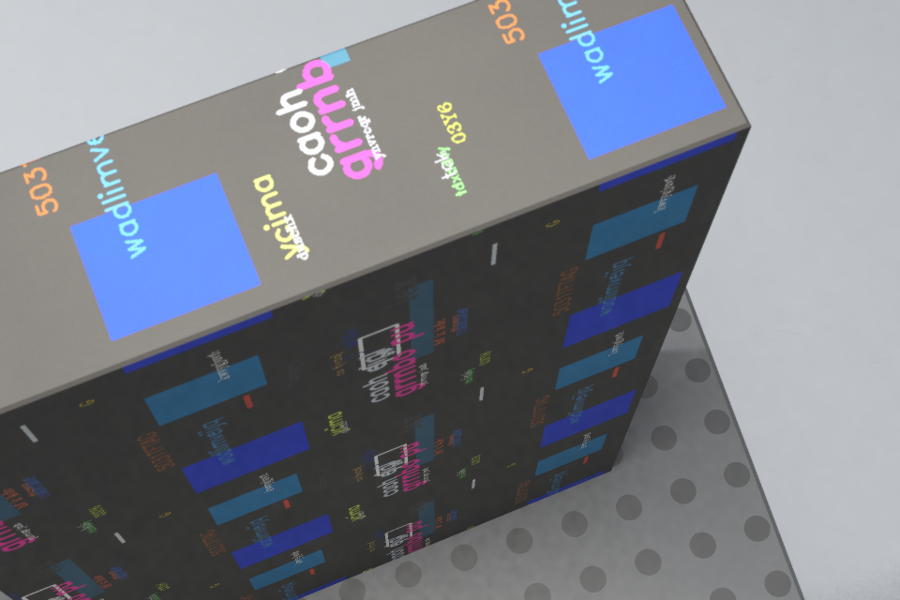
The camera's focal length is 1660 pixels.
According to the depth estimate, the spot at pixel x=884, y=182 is 1.446 m from the camera.
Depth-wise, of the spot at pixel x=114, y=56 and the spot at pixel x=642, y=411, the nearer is the spot at pixel x=642, y=411.
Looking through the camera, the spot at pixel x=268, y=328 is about 0.337 m away.
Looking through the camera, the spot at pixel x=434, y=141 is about 0.340 m away.
